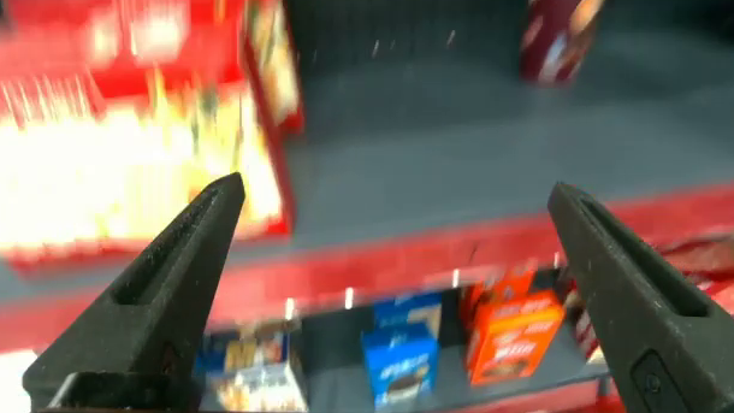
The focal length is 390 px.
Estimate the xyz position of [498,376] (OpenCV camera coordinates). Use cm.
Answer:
(19.7, 25.5, 58.6)

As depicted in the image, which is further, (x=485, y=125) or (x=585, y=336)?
(x=585, y=336)

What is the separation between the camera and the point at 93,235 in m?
0.248

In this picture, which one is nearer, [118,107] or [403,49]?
[118,107]

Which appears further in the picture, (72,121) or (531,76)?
(531,76)

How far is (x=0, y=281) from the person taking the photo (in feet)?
0.825

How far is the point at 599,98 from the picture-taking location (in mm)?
413

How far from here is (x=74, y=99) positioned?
0.198 metres

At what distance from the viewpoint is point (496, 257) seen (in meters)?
0.286

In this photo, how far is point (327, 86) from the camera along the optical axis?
17.94 inches

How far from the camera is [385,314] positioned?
0.535m

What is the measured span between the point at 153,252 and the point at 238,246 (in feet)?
0.643

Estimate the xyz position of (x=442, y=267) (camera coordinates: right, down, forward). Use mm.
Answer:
(53, 44, 280)

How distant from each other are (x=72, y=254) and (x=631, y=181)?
417 millimetres

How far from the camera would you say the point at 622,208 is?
306 mm

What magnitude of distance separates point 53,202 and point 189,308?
206 mm

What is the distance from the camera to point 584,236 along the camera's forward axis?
0.104 m

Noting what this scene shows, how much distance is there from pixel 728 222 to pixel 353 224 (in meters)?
0.313

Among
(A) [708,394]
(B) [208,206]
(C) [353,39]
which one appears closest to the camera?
(A) [708,394]

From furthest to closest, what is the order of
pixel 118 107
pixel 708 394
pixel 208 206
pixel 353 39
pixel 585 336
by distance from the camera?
pixel 585 336 → pixel 353 39 → pixel 118 107 → pixel 208 206 → pixel 708 394

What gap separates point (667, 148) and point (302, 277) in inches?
13.16

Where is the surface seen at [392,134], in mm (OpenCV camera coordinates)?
(25, -69, 379)

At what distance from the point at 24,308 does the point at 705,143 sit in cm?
53.6
